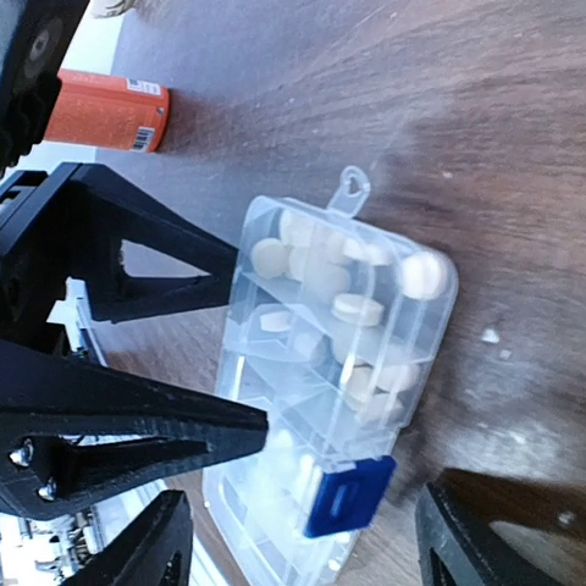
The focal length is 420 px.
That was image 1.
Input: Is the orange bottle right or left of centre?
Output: left
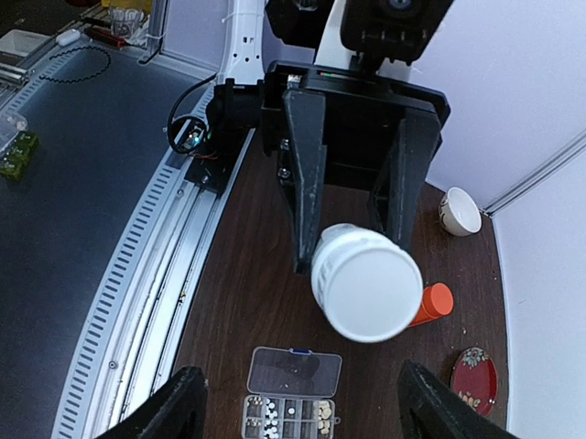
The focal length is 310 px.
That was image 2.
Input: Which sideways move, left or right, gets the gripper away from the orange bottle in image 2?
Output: left
